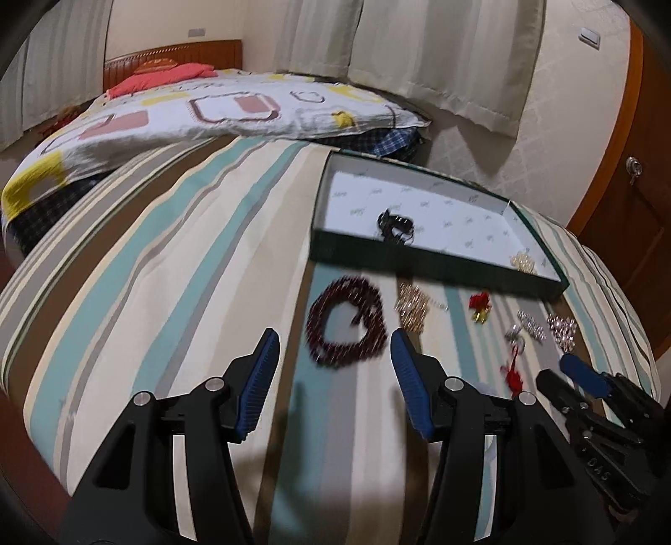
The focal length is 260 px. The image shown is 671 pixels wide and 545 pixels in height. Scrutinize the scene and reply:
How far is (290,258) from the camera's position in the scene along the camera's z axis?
0.750ft

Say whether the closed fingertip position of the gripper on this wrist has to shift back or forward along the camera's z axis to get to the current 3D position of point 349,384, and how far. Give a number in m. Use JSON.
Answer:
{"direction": "forward", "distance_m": 0.025}

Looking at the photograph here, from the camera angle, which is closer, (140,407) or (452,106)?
(140,407)

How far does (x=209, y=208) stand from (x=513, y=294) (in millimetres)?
362

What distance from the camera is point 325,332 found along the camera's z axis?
18.1 centimetres

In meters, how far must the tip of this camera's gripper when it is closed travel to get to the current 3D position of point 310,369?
0.044

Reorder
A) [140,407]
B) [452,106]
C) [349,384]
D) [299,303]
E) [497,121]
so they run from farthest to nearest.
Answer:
[452,106] → [497,121] → [299,303] → [349,384] → [140,407]

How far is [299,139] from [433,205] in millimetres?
477

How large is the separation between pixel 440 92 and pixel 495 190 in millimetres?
454

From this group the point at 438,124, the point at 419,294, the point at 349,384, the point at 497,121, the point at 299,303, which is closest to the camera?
the point at 349,384

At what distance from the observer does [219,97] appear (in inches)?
23.19

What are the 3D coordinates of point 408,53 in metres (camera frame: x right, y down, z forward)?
(0.291, -0.875, 0.735)

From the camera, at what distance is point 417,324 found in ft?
0.651

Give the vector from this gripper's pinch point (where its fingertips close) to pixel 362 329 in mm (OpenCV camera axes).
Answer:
(20, 9, 58)

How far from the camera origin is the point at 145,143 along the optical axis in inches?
15.44

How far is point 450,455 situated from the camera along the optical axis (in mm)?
48

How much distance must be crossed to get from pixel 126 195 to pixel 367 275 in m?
0.343

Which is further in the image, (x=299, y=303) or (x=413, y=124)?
(x=413, y=124)

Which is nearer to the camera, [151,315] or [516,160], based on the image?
[151,315]

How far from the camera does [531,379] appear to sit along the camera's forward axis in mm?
171

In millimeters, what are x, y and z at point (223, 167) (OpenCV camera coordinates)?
(-170, -155, 341)

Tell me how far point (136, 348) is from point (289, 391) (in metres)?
0.114

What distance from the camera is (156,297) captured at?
0.170m

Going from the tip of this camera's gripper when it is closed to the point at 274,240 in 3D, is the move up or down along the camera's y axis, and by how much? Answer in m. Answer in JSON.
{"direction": "up", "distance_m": 0.064}

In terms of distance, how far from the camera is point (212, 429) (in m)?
0.055

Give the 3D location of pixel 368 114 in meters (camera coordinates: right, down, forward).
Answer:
(0.111, -0.537, 0.773)

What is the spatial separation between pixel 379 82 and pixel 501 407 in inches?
49.47
